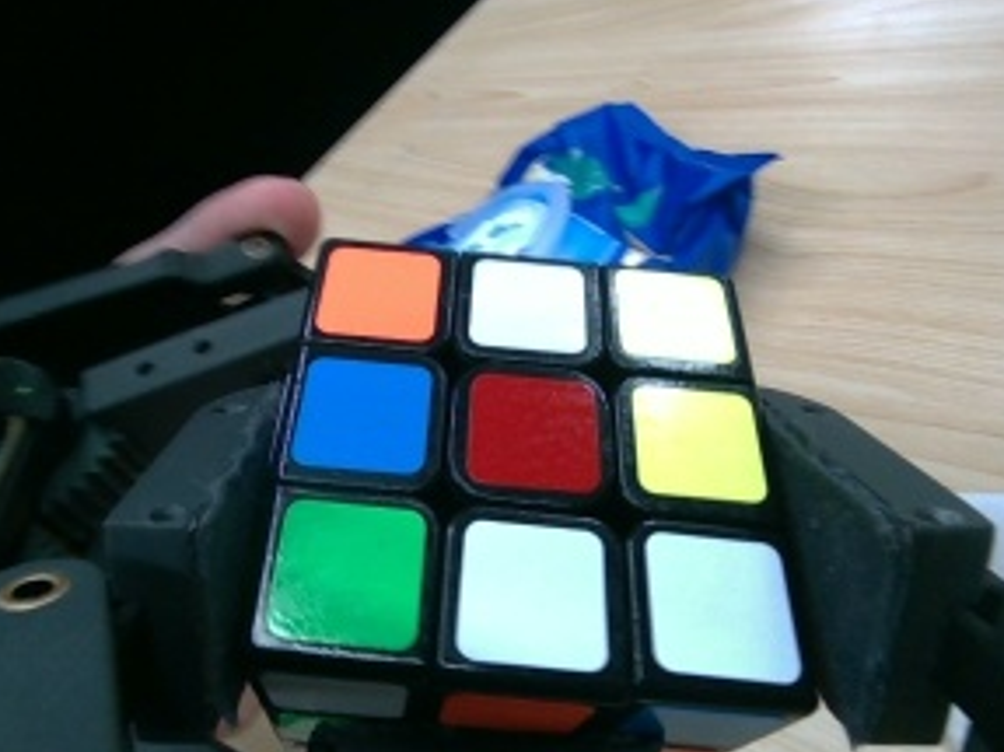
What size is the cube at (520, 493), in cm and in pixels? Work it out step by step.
Actual span ≈ 5.3 cm
Opposite edges: (279, 492), (779, 496)
Apparent span = √((779 - 279)² + (496 - 492)²) = 500 px
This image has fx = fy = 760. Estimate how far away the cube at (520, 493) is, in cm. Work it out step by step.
Distance = focal length · actual span / apparent span = 760 · 5.3 / 500 = 8.1 cm
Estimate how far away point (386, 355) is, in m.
0.088
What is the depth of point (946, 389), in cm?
21.4
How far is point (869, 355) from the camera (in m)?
0.231
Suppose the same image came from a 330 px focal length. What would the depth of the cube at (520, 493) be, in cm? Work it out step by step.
Distance = focal length · actual span / apparent span = 330 · 5.3 / 500 = 3.5 cm
